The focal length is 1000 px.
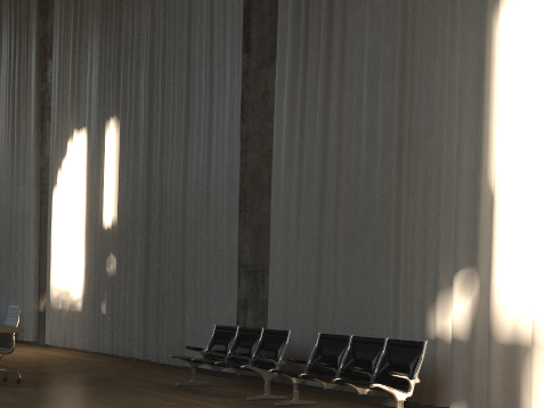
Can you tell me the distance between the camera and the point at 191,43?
53.1 ft

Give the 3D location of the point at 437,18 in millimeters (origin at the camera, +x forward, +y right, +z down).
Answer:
(11313, 1785, -1992)

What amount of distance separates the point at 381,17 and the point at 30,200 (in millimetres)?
12143

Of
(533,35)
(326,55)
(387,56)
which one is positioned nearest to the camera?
(533,35)

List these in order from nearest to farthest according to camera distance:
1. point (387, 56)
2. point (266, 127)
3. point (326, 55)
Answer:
point (387, 56)
point (326, 55)
point (266, 127)

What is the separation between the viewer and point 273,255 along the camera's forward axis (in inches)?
540

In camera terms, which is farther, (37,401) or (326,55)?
(326,55)

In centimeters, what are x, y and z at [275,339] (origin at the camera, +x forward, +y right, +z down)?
(1217, 4, 165)

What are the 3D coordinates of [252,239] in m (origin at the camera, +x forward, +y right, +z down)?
(14.52, -0.28, 0.53)

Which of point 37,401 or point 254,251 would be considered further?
point 254,251

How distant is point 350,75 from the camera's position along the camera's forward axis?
1258 centimetres

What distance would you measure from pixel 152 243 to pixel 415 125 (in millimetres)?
6639

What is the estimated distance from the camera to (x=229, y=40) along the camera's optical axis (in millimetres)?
15096

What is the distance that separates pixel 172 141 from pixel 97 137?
9.91ft

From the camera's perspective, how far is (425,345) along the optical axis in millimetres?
9965

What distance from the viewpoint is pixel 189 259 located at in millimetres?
15743

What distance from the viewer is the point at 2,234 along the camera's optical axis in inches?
927

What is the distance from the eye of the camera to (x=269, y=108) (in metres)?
14.4

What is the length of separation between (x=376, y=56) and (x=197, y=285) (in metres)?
5.05

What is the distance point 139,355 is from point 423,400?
7069mm

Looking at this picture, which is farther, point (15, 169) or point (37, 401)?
point (15, 169)

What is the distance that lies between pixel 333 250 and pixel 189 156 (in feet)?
13.7

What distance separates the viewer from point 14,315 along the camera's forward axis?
12945 millimetres
